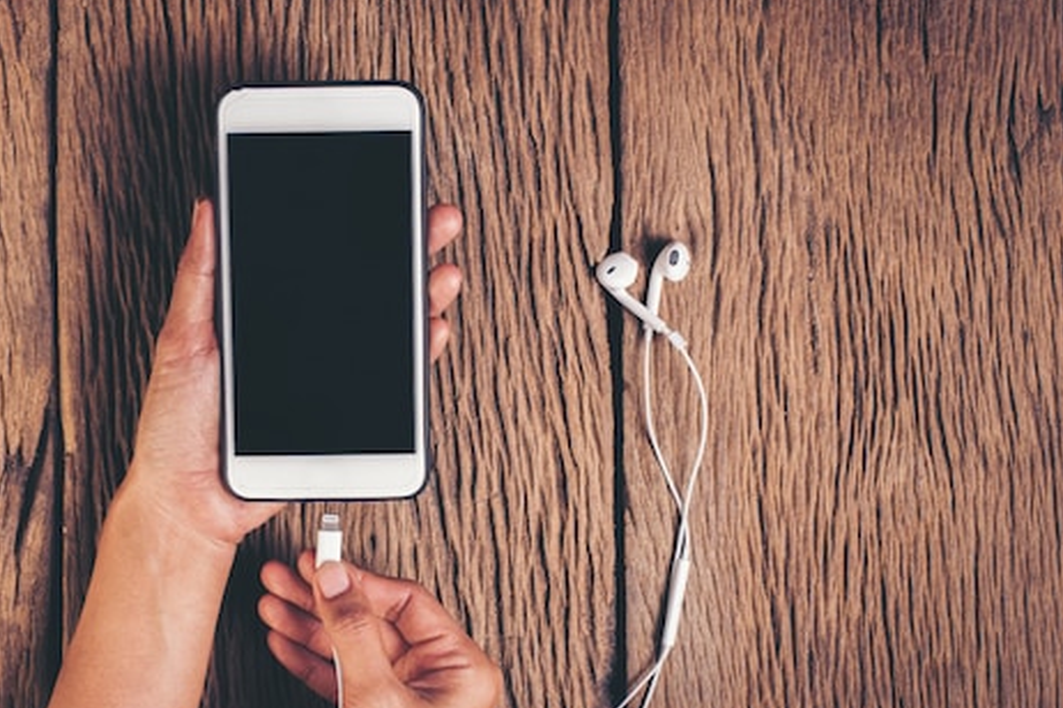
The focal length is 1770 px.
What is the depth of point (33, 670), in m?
0.676
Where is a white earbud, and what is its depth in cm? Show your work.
Position in the image: (620, 288)
Opposite edges: (603, 260), (682, 348)
Apparent size = √((682 − 603)² + (348 − 260)²) = 118 px
Real size ≈ 4.4 cm
Distance = focal length × real size / apparent size = 1770 × 4.4 / 118 = 66.0 cm
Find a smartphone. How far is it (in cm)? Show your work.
Position in the image: (320, 290)
Opposite edges: (320, 83), (325, 497)
Apparent size = √((325 − 320)² + (497 − 83)²) = 414 px
Real size ≈ 14.8 cm
Distance = focal length × real size / apparent size = 1770 × 14.8 / 414 = 63.3 cm
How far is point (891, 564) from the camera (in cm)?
67.4
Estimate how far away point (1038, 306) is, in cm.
67.7
